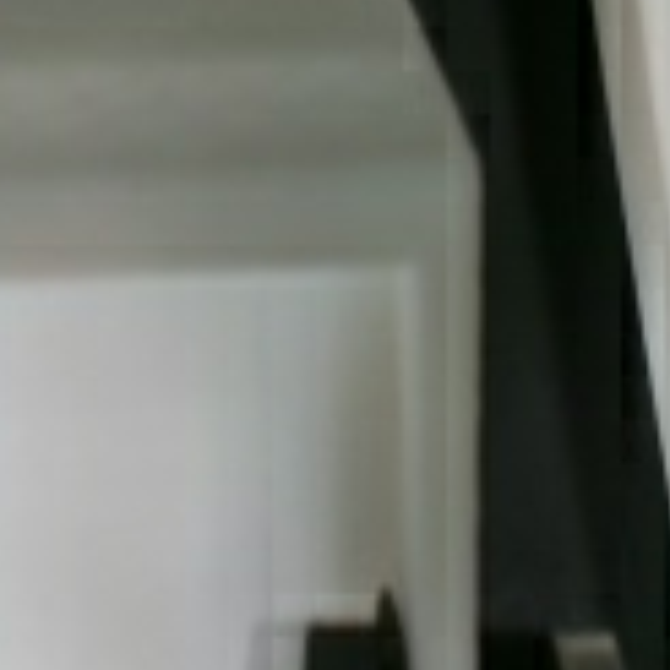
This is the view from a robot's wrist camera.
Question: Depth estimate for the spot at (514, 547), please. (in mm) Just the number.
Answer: 196

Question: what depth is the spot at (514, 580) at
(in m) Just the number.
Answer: 0.197

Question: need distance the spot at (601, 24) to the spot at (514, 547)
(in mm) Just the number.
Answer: 68

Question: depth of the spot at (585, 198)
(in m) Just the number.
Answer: 0.181

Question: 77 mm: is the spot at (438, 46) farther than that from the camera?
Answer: yes

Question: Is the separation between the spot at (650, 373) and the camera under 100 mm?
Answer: no

